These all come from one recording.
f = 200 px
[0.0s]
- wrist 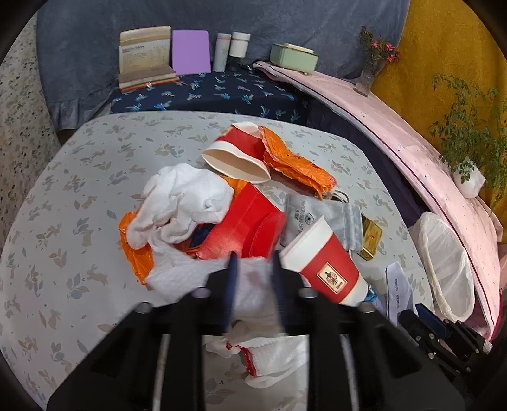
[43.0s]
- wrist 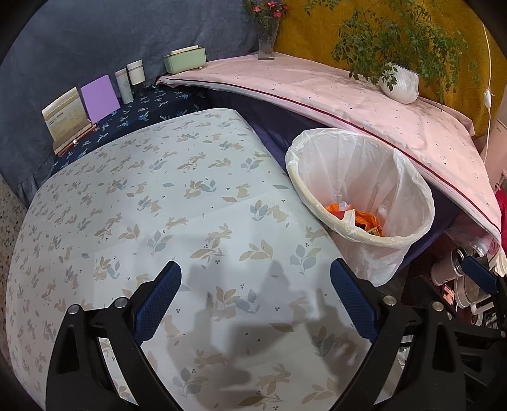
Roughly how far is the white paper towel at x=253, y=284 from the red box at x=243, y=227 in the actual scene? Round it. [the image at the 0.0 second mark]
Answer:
About 6 centimeters.
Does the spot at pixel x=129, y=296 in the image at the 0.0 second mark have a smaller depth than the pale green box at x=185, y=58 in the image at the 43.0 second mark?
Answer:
Yep.
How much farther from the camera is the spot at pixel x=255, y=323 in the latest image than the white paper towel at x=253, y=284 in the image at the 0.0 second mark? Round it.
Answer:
4 centimeters.
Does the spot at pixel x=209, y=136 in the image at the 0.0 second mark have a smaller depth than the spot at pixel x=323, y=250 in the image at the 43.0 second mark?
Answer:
Nope.
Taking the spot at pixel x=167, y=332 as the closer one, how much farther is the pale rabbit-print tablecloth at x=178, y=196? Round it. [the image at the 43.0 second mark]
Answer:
About 11 centimeters.
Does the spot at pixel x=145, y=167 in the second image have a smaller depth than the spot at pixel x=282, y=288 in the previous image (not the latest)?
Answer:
Nope.
